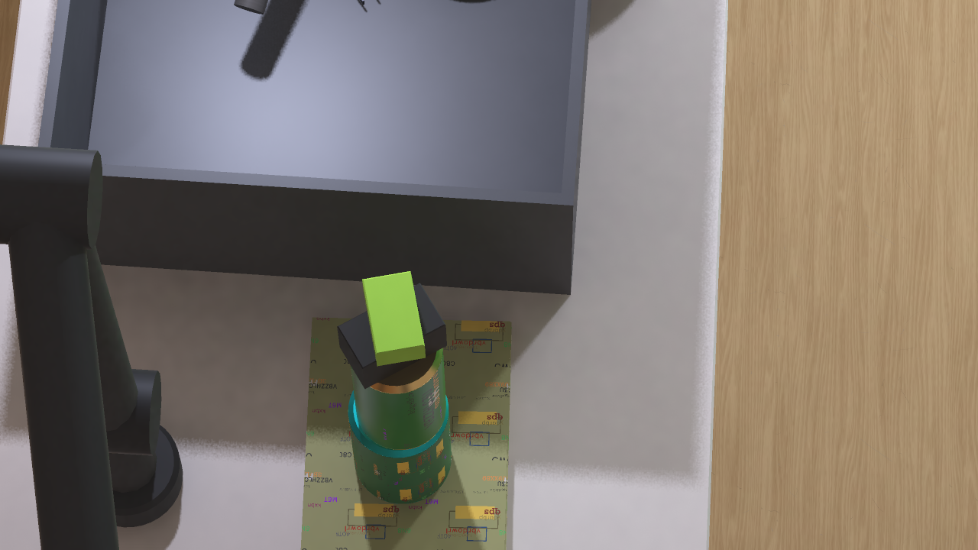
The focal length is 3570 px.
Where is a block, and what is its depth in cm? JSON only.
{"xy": [393, 318], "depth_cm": 244.6}
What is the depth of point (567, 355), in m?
2.767
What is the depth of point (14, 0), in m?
3.800
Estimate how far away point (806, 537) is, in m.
3.555
